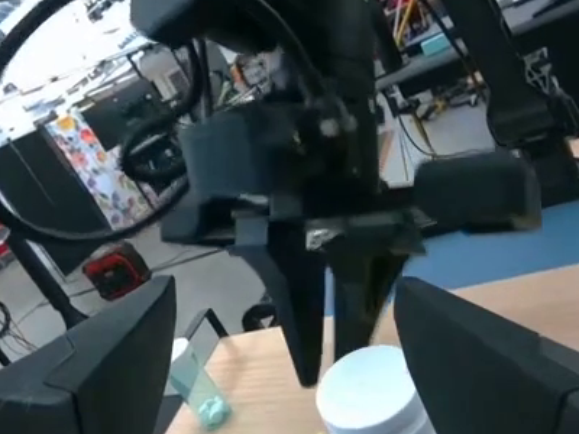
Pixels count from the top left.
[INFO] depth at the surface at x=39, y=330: 3.59 m
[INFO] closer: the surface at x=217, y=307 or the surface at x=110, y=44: the surface at x=217, y=307
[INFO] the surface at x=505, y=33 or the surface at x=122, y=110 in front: the surface at x=505, y=33
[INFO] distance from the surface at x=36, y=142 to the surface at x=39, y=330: 1.81 m
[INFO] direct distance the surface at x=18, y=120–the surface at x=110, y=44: 1.15 m
